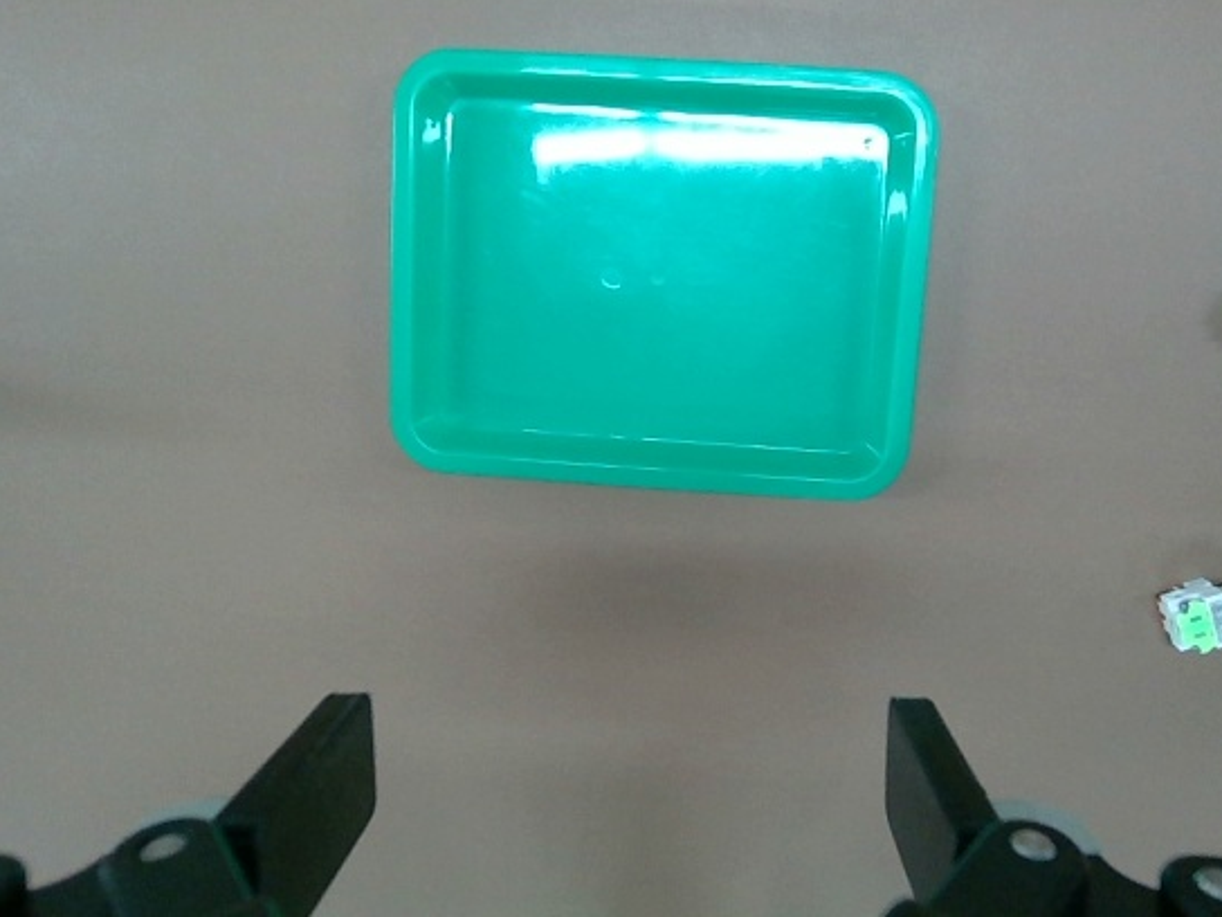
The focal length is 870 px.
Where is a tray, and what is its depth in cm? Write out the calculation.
Pixel: (659, 259)
Edge pixels: (394, 253), (923, 291)
Span in pixels = sqrt((923 - 394)^2 + (291 - 253)^2) = 530 px
True span: about 32.9 cm
Distance from the camera = focal length * true span / span in pixels = 870 * 32.9 / 530 = 54.0 cm
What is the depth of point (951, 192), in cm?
55.1
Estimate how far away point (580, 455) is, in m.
0.57
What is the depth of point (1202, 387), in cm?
56.3
